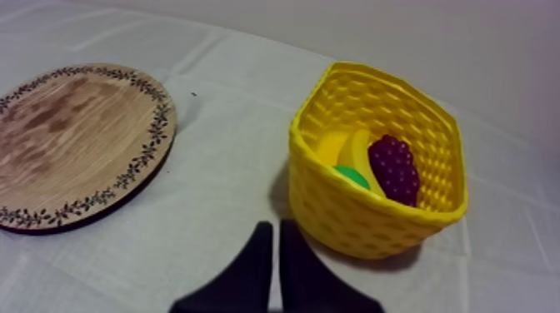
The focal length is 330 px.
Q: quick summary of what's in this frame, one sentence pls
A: A yellow woven-look basket holding toy-like fruit sits on a pale cloth, with a round wooden board with a leafy border to its left and dark gripper fingers at the bottom.
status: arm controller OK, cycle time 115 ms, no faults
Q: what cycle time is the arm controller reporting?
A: The reported cycle time is 115 ms.
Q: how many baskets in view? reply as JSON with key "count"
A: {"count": 1}
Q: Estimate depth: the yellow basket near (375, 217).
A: Approximately 0.244 metres
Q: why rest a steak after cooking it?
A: Resting helps the meat hold on to its juices when you cut it.
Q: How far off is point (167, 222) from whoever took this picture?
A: Approximately 0.291 metres
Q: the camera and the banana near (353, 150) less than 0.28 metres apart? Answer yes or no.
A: No
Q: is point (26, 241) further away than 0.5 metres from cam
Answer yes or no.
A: No
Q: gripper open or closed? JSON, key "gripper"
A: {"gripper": "closed"}
